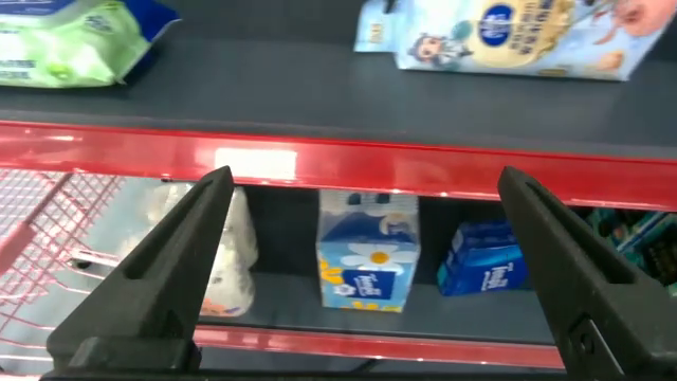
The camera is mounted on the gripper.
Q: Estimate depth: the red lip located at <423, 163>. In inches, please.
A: Around 9.7 inches.
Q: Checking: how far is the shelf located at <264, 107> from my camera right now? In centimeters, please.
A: Around 26.2 centimeters.
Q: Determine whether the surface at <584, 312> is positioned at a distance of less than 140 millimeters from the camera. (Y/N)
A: Y.
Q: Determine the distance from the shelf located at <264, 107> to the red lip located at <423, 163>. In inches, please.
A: Around 4.9 inches.
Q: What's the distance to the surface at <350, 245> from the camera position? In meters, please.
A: Around 0.424 meters.
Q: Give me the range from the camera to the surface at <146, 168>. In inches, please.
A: Around 10.3 inches.
